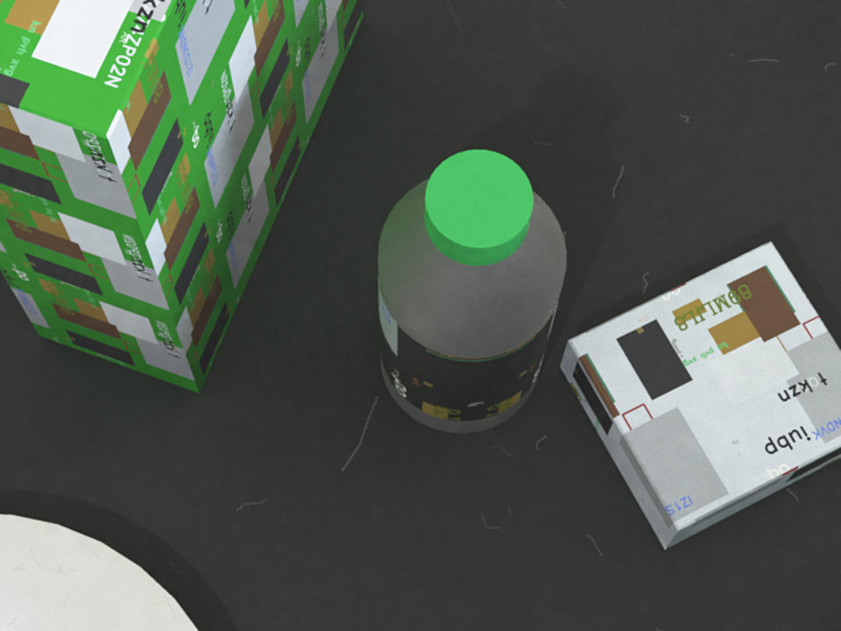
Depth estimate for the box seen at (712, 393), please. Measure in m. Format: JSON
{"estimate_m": 0.549}

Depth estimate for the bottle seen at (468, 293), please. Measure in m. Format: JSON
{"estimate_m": 0.474}

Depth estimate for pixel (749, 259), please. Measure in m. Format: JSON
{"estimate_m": 0.566}

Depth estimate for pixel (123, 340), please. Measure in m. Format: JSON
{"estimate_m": 0.549}

